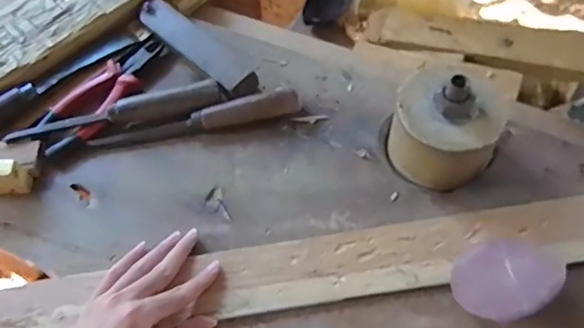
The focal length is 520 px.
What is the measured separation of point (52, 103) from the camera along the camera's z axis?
0.611 meters

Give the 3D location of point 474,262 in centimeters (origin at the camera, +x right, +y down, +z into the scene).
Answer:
(16.3, 8.9, 47.5)

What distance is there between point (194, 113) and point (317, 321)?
0.852 ft

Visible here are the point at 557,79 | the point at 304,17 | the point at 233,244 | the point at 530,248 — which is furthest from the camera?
the point at 304,17

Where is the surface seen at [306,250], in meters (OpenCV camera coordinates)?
(0.013, 0.083, 0.503)

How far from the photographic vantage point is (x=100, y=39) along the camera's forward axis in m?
0.646

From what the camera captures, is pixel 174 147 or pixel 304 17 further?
pixel 304 17

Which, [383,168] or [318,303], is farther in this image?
[383,168]

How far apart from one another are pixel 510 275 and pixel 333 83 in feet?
0.936

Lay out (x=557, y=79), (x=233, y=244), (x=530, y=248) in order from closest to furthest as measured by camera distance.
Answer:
1. (x=530, y=248)
2. (x=233, y=244)
3. (x=557, y=79)

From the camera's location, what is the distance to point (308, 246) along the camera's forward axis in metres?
0.505

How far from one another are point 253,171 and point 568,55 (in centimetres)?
40.6

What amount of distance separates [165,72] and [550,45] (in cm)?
47.3

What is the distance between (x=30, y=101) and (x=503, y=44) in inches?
23.15

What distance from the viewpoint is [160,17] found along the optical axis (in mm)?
658

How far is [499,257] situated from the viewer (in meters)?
0.467

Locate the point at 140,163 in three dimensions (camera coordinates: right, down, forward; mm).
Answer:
(-169, 0, 575)

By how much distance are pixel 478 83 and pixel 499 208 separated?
0.406 feet

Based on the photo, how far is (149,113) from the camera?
585 mm

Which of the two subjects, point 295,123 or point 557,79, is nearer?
point 295,123

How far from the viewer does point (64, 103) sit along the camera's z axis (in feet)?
2.008

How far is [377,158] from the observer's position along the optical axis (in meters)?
0.558

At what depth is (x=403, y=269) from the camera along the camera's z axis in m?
0.489
